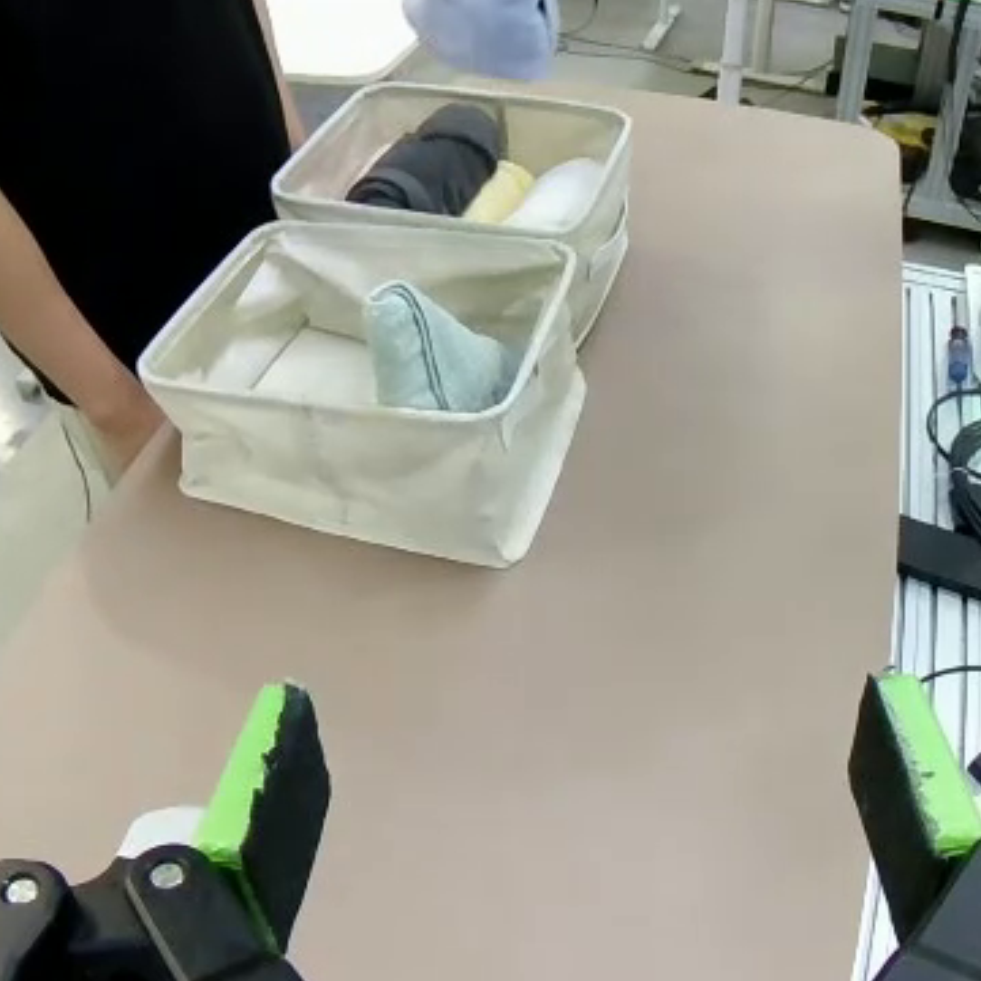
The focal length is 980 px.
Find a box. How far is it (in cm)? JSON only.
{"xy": [286, 302], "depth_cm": 82.2}
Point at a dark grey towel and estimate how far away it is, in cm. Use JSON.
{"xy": [438, 167], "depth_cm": 82.0}
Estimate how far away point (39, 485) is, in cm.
190.5
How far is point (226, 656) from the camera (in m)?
0.625
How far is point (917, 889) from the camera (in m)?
0.105
